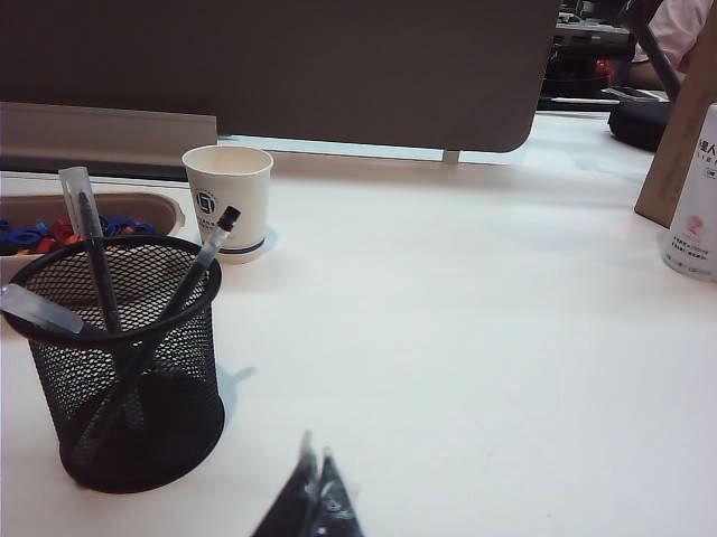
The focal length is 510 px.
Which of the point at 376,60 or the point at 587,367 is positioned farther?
the point at 376,60

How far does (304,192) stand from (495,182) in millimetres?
256

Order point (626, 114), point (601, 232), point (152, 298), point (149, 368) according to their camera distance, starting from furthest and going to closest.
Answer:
1. point (626, 114)
2. point (601, 232)
3. point (152, 298)
4. point (149, 368)

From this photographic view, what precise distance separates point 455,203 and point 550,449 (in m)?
0.36

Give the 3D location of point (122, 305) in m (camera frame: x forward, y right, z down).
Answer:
(0.275, -0.130, 0.021)

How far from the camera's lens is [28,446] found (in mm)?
267

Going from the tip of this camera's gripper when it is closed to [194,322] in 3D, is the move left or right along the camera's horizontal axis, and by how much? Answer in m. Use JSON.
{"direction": "left", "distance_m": 0.067}

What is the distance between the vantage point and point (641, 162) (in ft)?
2.62

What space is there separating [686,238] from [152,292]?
462 mm

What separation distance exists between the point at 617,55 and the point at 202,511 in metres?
1.17

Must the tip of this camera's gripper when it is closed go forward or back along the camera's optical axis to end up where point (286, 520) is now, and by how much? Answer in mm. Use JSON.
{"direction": "back", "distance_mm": 18}

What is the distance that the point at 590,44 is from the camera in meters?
1.07

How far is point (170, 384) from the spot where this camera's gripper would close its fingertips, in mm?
161

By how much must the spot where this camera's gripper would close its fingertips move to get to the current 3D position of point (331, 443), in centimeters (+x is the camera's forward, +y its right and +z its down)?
(18.8, -1.0, 6.1)

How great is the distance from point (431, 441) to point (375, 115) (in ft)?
1.63

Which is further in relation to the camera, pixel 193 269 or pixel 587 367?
pixel 587 367

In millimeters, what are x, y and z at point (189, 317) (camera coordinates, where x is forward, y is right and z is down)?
(216, -74, 21)

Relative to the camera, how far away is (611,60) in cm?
111.0

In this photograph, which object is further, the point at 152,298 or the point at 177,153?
the point at 177,153

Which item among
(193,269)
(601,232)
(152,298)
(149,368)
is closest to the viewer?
(149,368)

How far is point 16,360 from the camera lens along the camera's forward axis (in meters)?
0.32

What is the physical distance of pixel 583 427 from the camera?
308 mm

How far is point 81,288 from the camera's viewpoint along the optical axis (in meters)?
0.26

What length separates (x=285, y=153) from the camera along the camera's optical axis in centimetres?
71.1

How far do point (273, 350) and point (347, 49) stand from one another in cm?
44.0

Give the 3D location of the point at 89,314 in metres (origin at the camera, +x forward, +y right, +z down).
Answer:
(0.255, -0.138, 0.024)

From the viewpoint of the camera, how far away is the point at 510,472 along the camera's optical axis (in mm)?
276
